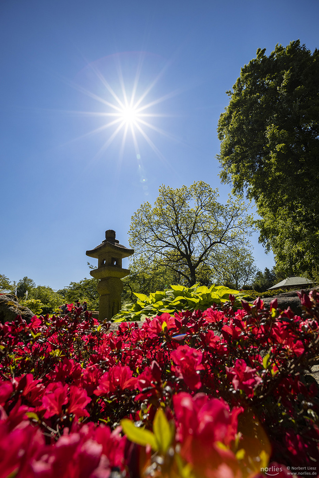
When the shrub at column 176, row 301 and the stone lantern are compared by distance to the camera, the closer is the shrub.
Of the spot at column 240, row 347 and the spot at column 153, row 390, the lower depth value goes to the spot at column 153, row 390.
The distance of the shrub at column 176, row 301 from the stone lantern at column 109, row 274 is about 1488 mm.
